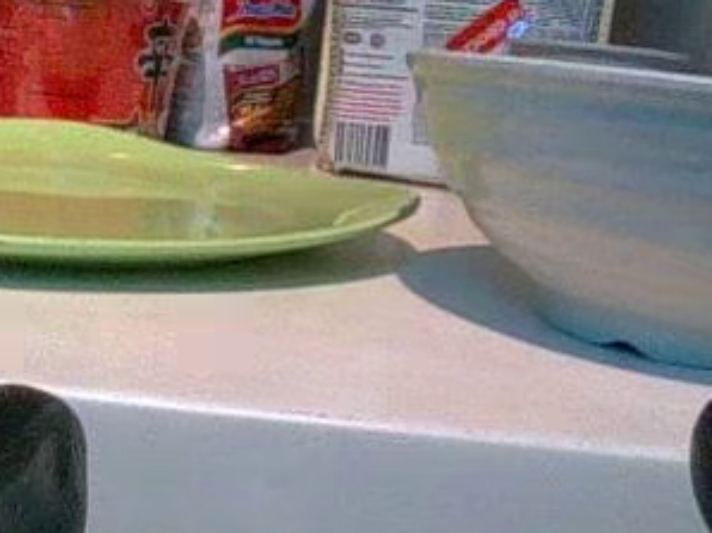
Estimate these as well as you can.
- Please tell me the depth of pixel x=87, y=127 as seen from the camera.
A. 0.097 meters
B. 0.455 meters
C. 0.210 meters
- B.
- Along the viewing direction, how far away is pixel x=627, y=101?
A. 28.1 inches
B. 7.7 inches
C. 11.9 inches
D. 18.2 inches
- B.
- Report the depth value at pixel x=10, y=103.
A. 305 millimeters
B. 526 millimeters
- B.
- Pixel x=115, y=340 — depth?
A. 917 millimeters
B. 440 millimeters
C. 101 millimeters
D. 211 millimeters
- D.
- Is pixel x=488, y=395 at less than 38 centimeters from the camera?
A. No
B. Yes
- B.
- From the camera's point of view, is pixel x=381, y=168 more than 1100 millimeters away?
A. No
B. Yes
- A.
